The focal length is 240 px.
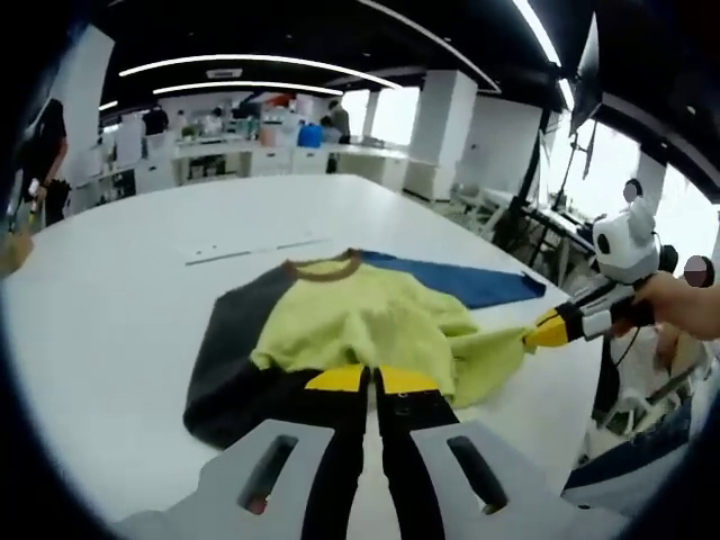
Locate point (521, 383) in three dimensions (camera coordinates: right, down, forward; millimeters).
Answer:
(198, 153, 239)

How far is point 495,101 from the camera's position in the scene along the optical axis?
328.8cm

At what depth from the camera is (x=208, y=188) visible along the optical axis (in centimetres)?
68.1

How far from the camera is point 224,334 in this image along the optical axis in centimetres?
22.9

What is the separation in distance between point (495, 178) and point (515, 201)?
145.88 inches

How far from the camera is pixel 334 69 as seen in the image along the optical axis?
11.905 ft

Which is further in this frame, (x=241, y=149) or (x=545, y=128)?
(x=241, y=149)

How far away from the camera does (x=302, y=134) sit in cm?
210.4

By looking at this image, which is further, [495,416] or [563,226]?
[563,226]

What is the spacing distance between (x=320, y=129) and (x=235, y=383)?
2518 mm

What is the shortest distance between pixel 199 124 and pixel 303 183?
547.2cm

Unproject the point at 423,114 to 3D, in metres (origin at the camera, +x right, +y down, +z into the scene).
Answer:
(0.931, -2.663, 3.501)

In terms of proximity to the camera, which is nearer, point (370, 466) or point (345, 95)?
point (370, 466)

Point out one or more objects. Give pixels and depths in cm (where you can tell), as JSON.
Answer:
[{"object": "garment", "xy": [349, 321]}, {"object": "collar", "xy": [321, 267], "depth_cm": 38.9}, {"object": "table", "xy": [102, 327]}]

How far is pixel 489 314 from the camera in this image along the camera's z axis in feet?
1.176

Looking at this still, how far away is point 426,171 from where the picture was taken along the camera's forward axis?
3.594 metres

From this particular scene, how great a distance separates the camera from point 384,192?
0.894 m

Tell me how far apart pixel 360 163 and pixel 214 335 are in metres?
3.028
